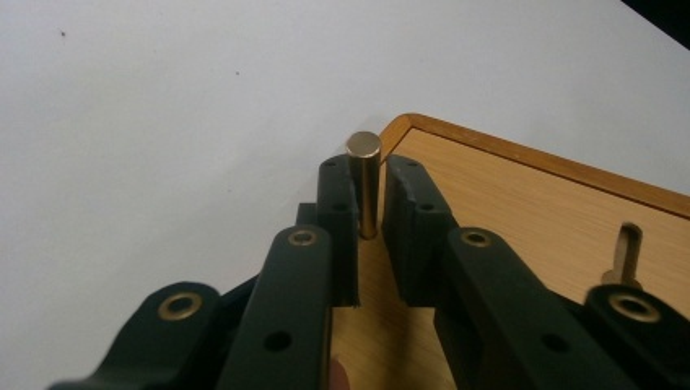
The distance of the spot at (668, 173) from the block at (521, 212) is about 18 centimetres.
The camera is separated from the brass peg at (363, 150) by 9 centimetres.
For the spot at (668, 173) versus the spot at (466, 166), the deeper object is the spot at (668, 173).
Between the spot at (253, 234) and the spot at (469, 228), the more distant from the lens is the spot at (253, 234).
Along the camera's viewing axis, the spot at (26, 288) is 10 centimetres out.
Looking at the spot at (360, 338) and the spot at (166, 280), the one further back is the spot at (166, 280).
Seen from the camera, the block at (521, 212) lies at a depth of 11 centimetres.
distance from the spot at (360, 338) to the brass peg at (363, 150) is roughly 5 centimetres
